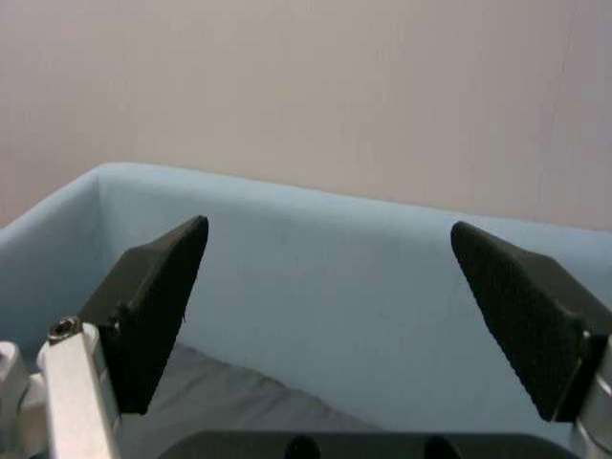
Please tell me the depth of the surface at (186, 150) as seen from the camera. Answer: I'd estimate 90.6 centimetres.
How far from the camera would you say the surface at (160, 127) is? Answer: Maybe 92.7 centimetres.
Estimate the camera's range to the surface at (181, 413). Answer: I'd say 75.2 centimetres.
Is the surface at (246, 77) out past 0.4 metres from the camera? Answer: yes
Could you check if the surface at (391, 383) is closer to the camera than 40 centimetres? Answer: no
